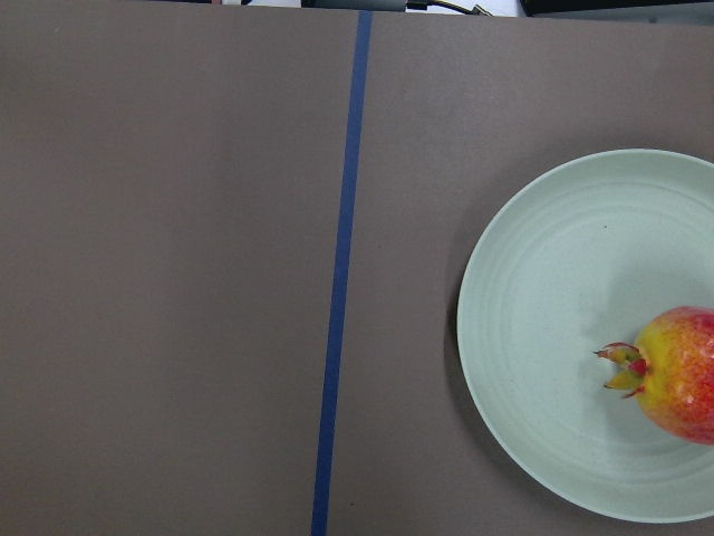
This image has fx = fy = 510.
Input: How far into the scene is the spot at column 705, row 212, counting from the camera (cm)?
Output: Around 33.8 cm
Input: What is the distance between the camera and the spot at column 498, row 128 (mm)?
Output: Around 362 mm
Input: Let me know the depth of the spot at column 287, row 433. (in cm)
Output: Around 35.2 cm
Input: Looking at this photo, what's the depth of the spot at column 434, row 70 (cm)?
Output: Around 36.8 cm
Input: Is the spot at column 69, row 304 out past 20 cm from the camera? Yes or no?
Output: Yes
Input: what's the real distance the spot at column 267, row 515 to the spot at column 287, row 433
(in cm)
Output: Around 5.6 cm
